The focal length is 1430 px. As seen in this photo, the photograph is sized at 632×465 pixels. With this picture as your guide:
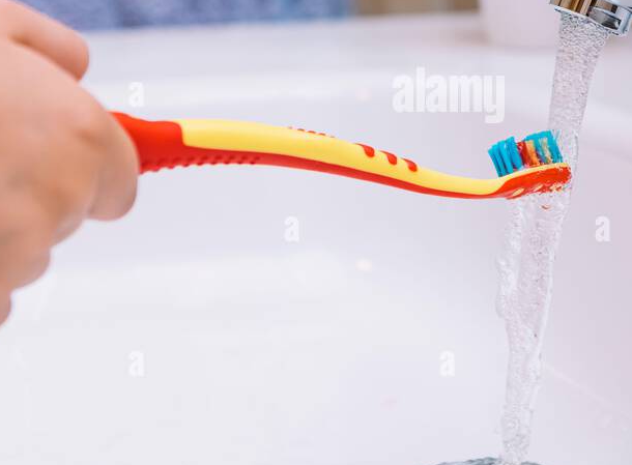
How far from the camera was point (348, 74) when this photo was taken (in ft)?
2.71

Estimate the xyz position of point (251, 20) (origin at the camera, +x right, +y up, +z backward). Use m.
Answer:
(-0.05, 0.16, -1.09)

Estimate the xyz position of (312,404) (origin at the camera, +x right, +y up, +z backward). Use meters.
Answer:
(0.00, -0.07, -0.62)

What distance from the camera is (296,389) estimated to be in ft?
2.09

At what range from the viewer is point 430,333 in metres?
0.70

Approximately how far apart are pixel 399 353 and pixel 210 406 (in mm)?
100

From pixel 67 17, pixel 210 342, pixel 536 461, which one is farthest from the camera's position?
pixel 67 17

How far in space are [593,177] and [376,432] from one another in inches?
6.1

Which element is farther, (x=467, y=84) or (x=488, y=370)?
(x=467, y=84)

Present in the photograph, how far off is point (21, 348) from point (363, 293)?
0.57 ft

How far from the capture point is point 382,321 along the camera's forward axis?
0.72 metres

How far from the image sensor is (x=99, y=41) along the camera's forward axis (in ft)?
3.33

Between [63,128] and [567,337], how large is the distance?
1.16 ft

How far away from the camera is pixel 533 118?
2.34 ft

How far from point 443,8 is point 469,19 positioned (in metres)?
0.13

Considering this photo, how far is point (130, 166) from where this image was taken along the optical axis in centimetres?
37

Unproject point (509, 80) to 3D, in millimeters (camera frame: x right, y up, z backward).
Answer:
(107, 84, -784)

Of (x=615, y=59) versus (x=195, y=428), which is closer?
(x=195, y=428)

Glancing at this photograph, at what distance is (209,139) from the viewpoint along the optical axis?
1.28 feet

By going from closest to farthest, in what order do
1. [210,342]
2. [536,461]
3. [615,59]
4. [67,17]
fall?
[536,461], [210,342], [615,59], [67,17]

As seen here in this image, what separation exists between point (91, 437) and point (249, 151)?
0.24m

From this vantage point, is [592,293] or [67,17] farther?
[67,17]

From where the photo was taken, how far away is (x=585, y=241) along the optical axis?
0.64m
